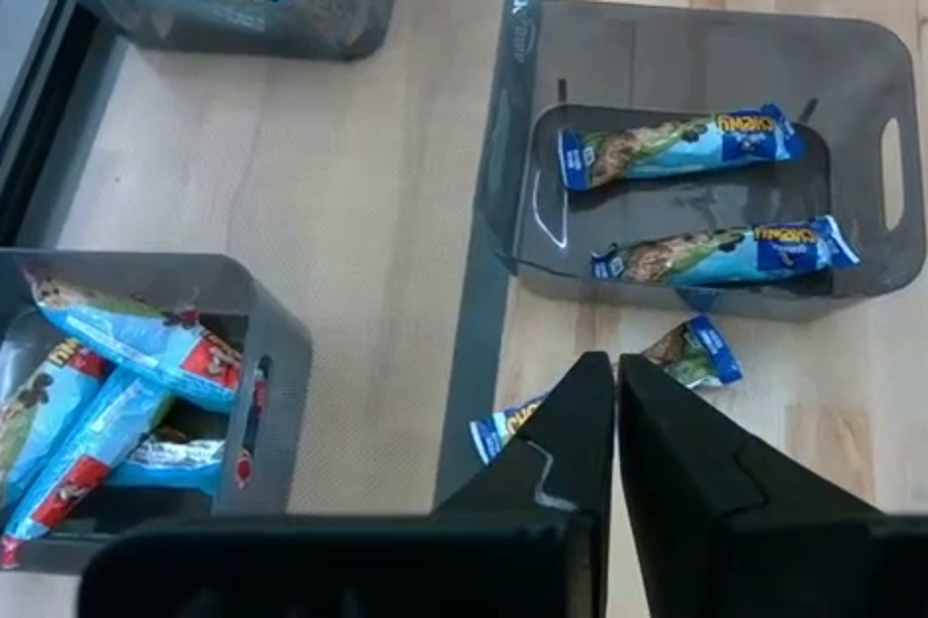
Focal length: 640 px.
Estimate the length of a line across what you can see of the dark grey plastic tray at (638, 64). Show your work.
True span ≈ 15.5 cm
Edge pixels: (696, 309), (715, 11)
Span in the image = √((715 − 696)² + (309 − 11)²) = 299 px
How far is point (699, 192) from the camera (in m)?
0.363
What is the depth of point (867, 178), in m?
0.329
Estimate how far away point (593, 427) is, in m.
0.077
